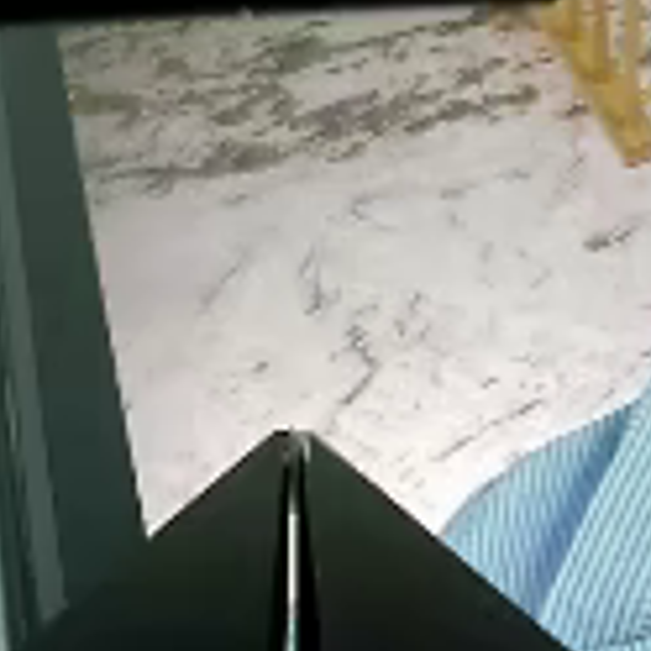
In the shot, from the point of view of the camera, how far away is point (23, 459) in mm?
617

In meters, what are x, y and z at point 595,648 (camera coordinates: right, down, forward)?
(0.099, 0.119, 0.444)

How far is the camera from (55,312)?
2.245ft

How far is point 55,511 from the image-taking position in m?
0.582

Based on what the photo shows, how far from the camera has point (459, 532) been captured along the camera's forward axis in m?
0.499

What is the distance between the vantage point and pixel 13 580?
21.90 inches

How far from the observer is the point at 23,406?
0.643 m

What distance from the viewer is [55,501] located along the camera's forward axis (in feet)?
1.922

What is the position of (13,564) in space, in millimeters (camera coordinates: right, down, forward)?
(-148, 113, 563)

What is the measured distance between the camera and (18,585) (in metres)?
0.554

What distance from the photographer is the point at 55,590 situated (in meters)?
0.548
